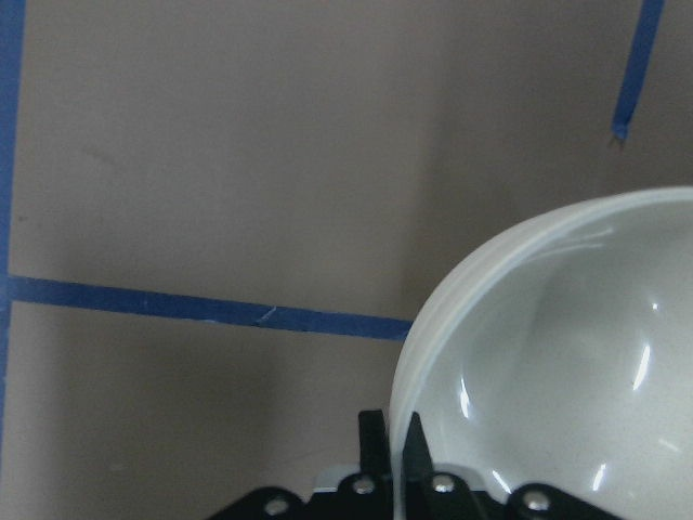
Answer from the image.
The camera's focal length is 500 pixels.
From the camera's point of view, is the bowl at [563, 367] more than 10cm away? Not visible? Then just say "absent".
Yes

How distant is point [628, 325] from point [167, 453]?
20.8cm

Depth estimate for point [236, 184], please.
19.8cm

